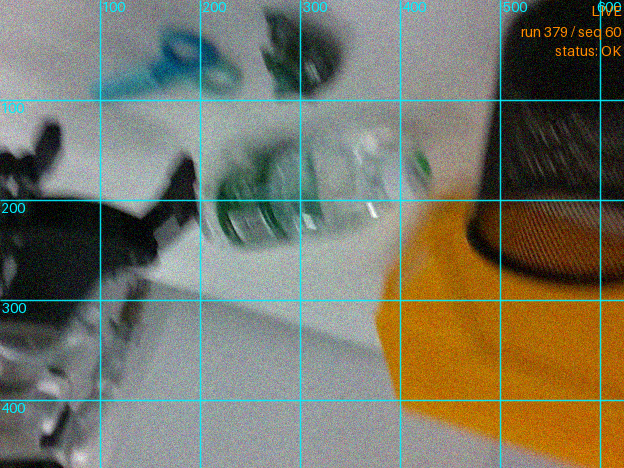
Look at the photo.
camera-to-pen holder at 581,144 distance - 0.274 m
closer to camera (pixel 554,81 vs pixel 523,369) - Pixel 554,81
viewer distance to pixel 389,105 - 0.413 m
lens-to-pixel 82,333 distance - 1.748 m
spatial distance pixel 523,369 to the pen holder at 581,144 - 0.182 m
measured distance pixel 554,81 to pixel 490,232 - 0.071 m
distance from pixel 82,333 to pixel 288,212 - 1.422 m
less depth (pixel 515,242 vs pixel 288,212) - Pixel 515,242
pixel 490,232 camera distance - 0.322 m
